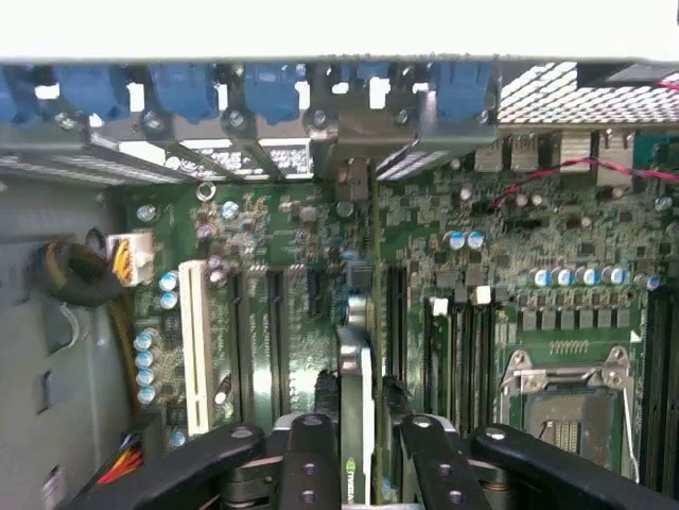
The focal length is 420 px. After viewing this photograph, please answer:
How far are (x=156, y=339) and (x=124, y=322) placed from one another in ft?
0.057

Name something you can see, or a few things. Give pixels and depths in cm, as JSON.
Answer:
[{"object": "green motherboard", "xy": [288, 318], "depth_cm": 21.7}, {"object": "gpu", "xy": [359, 425], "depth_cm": 14.2}]

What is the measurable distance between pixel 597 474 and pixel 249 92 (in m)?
0.107

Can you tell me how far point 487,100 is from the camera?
10.3cm

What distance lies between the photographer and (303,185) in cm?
21.2

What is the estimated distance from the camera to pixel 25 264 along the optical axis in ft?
0.485

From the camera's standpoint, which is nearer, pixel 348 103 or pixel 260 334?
pixel 348 103

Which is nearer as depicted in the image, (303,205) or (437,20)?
(437,20)

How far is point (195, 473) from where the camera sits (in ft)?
0.275

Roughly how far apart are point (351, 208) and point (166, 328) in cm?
11.3

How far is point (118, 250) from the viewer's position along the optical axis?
18.4 cm

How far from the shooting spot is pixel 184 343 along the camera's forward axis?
8.41 inches

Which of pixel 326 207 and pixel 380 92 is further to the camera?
pixel 326 207

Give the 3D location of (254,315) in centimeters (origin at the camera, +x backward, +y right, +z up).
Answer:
(-21.6, -4.4, -2.8)

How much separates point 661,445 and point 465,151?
0.746ft

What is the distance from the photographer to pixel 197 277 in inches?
7.98

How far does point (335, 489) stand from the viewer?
77 millimetres

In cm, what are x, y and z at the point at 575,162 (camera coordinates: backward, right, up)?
(-16.3, 9.3, 3.8)
